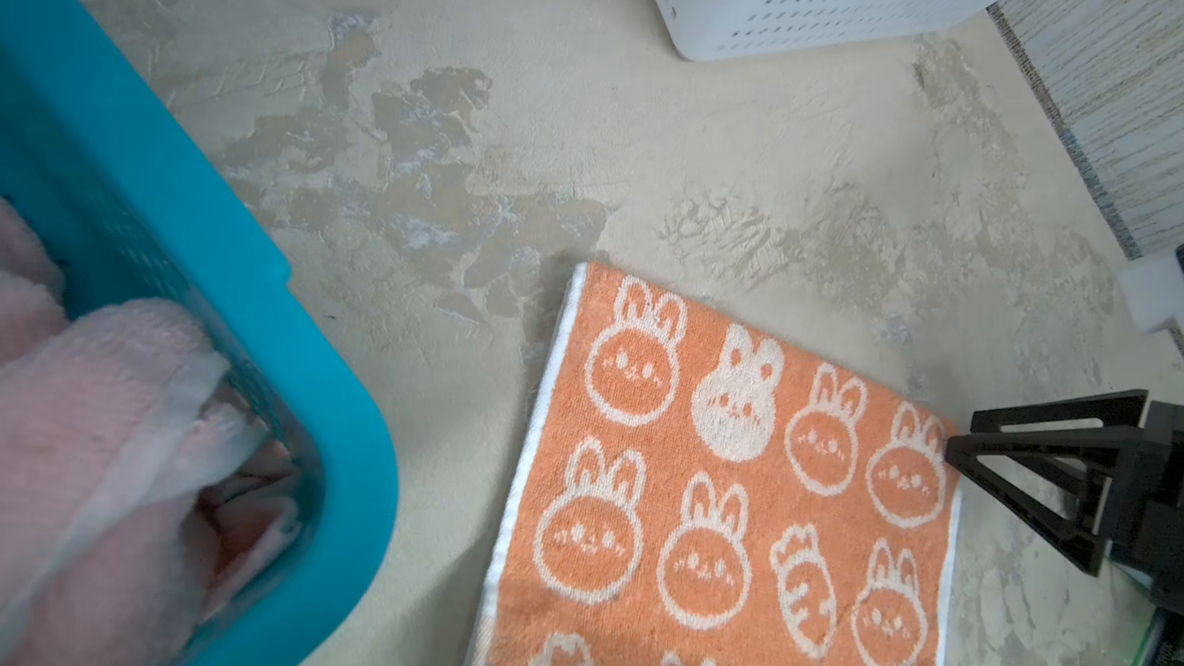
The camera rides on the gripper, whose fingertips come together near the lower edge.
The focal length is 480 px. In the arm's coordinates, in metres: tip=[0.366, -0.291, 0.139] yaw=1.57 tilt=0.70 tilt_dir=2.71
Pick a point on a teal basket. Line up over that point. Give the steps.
Teal basket: pixel (128, 204)
Spot straight below the gripper: (539, 546)
Offset right in the picture ≈ -0.100 m
Offset up in the picture ≈ 0.083 m
Picture right, in the arm's axes = (cos(yaw), sin(yaw)) = (cos(1.57), sin(1.57)) = (0.001, 1.000)
Picture up, in the arm's axes = (-sin(yaw), cos(yaw)) = (-1.000, 0.001)
Move = offset right * picture right + offset up * picture up = -0.100 * (0.001, 1.000) + 0.083 * (-1.000, 0.001) = (-0.083, -0.100) m
Target = tip + move = (0.366, -0.291) + (-0.083, -0.100) = (0.283, -0.391) m
Distance to move = sqrt((-0.083)^2 + (-0.100)^2) = 0.130 m
Lined up already (within 0.02 m)? 0.130 >= 0.02, so no
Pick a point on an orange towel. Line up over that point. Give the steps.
Orange towel: pixel (724, 544)
Spot straight below the gripper: (539, 546)
Offset right in the picture ≈ 0.093 m
Offset up in the picture ≈ -0.005 m
Picture right, in the arm's axes = (cos(yaw), sin(yaw)) = (cos(1.57), sin(1.57)) = (0.001, 1.000)
Picture up, in the arm's axes = (-sin(yaw), cos(yaw)) = (-1.000, 0.001)
Move = offset right * picture right + offset up * picture up = 0.093 * (0.001, 1.000) + (-0.005) * (-1.000, 0.001) = (0.005, 0.093) m
Target = tip + move = (0.366, -0.291) + (0.005, 0.093) = (0.371, -0.198) m
Distance to move = sqrt(0.005^2 + 0.093^2) = 0.093 m
Lined up already (within 0.02 m)? 0.093 >= 0.02, so no
